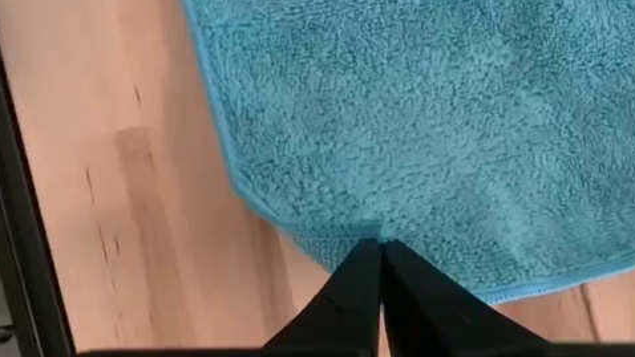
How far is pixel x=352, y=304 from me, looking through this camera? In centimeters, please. around 7.0 centimeters
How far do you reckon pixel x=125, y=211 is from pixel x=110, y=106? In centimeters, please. around 4.5 centimeters
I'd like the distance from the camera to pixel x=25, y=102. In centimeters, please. around 18.7 centimeters
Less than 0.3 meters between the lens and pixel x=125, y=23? yes
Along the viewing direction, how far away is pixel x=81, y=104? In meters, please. around 0.187 meters
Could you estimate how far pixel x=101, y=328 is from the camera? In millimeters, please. around 188 millimeters
